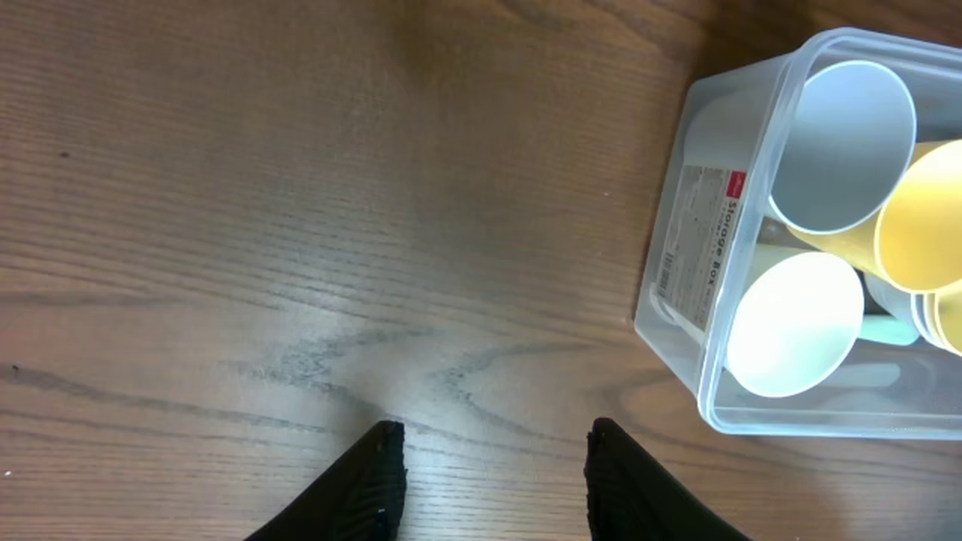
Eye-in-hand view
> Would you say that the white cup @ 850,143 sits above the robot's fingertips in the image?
yes
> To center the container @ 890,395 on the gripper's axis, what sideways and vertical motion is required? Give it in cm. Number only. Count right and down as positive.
[32.5, 18.8]
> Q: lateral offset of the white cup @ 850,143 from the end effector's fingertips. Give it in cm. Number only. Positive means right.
18.2
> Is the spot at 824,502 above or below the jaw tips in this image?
below
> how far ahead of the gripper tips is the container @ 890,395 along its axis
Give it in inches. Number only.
9.2
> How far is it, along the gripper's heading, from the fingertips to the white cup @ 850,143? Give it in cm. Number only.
17.5
